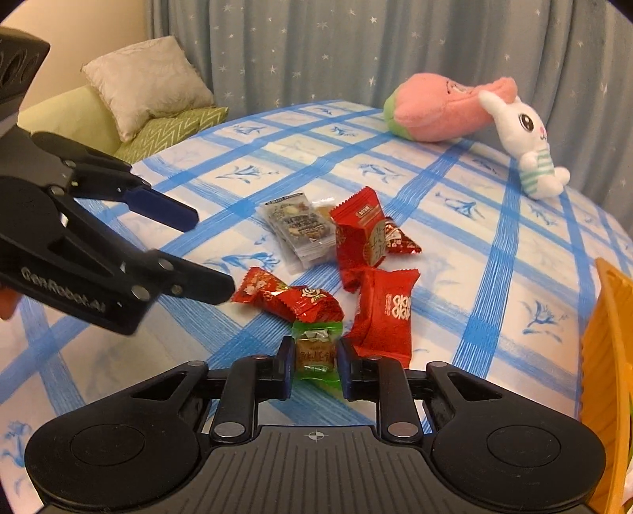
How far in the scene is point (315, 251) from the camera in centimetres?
21.8

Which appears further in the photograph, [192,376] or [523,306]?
[523,306]

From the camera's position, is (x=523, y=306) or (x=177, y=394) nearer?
(x=177, y=394)

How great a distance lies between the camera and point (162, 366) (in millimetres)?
158

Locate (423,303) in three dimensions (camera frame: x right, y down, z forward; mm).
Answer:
(80, 22, 208)

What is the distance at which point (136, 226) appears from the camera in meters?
0.254

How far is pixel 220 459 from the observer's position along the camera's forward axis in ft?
0.155

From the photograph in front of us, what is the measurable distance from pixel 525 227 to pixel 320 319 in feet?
1.001

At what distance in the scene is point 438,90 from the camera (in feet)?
1.277

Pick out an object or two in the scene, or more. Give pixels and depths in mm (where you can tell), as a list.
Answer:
- red snack pack [385,312]: 173 mm
- red candy [292,297]: 176 mm
- green-wrapped candy [314,351]: 134 mm
- orange tray [609,356]

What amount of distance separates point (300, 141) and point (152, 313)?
13.25 inches

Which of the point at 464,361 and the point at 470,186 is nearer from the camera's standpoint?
the point at 464,361

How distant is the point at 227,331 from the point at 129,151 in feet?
3.021

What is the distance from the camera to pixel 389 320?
17.1cm

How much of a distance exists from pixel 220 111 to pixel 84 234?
37.76 inches

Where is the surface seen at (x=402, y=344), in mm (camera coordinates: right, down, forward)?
(53, 42, 171)

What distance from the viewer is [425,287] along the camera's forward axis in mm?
220

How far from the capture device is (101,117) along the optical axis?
760 mm
